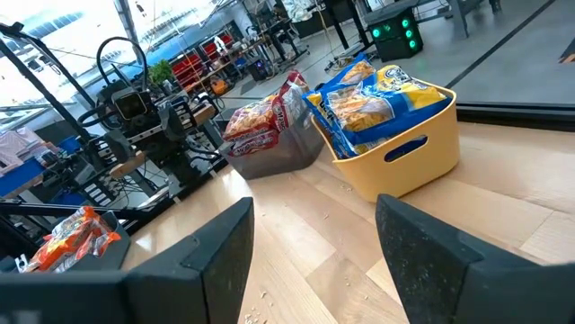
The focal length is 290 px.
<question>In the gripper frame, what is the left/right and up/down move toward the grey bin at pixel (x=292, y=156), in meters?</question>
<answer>left: 0.001 meters; down: 0.117 meters</answer>
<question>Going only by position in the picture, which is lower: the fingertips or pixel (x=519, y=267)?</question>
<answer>pixel (x=519, y=267)</answer>
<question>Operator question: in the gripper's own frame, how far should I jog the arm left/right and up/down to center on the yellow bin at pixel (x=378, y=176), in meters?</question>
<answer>right: 0.089 meters; down: 0.070 meters</answer>
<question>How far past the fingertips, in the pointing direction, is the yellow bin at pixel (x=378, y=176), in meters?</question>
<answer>0.194 meters</answer>
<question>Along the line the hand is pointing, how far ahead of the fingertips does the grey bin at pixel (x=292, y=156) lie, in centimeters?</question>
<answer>39.2 centimeters</answer>
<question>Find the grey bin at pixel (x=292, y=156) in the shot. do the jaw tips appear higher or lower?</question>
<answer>lower</answer>
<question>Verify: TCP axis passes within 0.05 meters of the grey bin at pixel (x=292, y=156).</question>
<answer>nope</answer>
